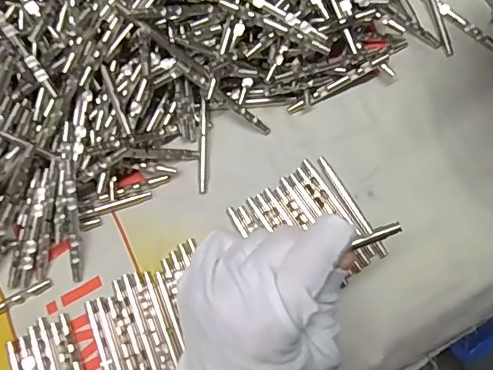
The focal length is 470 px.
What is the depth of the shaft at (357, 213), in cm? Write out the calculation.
Endpoints: (318, 158), (383, 257)
Physical span ≈ 7.0 cm
Span in the image = √((383 − 318)² + (257 − 158)²) = 118 px
Depth = focal length × physical span ÷ span in the image = 470 × 7.0 ÷ 118 = 27.9 cm
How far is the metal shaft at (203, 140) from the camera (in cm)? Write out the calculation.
Endpoints: (204, 98), (202, 194)
Physical span ≈ 5.9 cm
Span in the image = √((204 − 202)² + (194 − 98)²) = 96 px
Depth = focal length × physical span ÷ span in the image = 470 × 5.9 ÷ 96 = 28.9 cm
